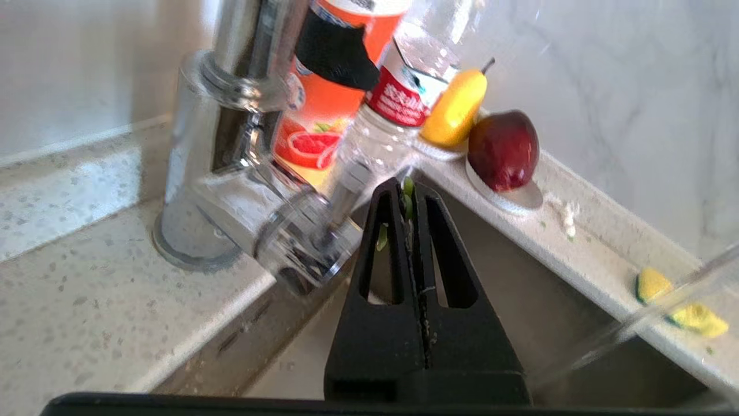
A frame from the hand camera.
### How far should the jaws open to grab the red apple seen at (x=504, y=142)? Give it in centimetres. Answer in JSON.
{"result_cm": 7.9}

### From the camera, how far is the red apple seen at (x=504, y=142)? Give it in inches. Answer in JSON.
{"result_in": 16.4}

